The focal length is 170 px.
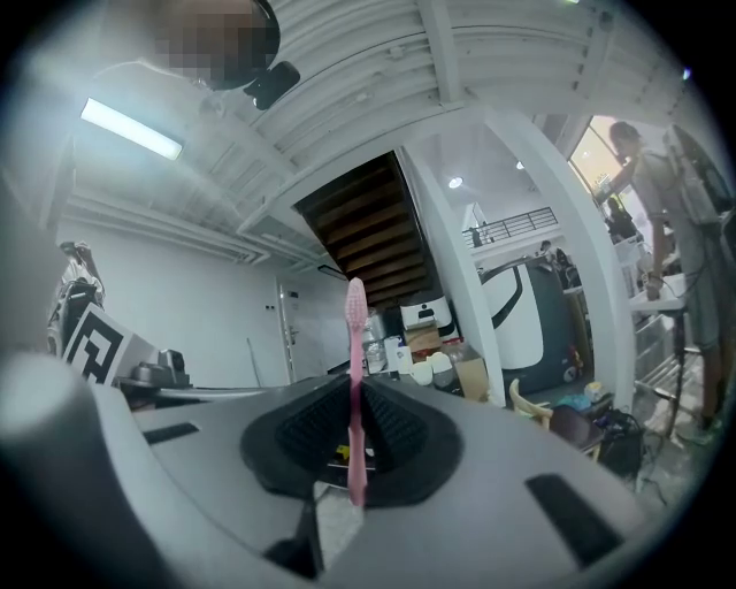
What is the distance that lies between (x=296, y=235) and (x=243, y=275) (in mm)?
1041

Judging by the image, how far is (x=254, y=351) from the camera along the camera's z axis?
2.164 meters

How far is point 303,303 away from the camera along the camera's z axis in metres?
3.369

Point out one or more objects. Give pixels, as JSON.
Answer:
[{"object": "pink toothbrush", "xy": [354, 368]}]

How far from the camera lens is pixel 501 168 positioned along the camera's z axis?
12.277 feet

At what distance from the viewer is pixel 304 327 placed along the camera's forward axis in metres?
3.203

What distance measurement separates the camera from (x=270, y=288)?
9.082 ft

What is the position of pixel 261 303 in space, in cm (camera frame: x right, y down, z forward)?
(-163.9, 16.0, 252.2)

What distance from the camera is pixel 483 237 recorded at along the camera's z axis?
16.917 ft

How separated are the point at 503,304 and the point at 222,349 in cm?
295.6

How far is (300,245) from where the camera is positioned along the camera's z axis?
293.2cm

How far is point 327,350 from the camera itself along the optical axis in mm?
3580

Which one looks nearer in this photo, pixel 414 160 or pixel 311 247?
pixel 414 160

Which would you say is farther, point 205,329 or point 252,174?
point 205,329

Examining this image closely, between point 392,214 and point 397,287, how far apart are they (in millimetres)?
1254

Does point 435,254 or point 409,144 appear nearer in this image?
point 409,144

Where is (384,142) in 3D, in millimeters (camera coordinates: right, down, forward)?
(169, -1304, 1222)

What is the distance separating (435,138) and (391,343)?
4.570 metres
